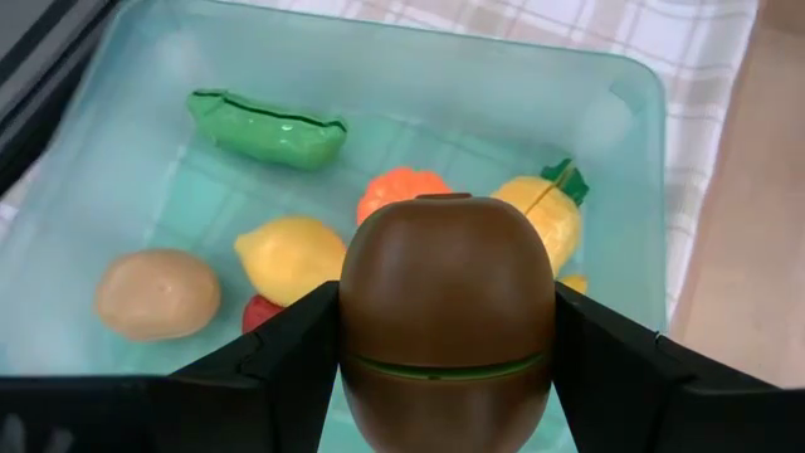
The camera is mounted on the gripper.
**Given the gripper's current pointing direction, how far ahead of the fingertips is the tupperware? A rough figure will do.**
The remaining forward travel before the fingers are even with the tupperware is 14 cm.

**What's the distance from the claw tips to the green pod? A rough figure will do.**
The gap between the jaw tips and the green pod is about 14 cm.

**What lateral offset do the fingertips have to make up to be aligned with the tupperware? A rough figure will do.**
With respect to the gripper tips, the lateral displacement of the tupperware is 3 cm to the right.

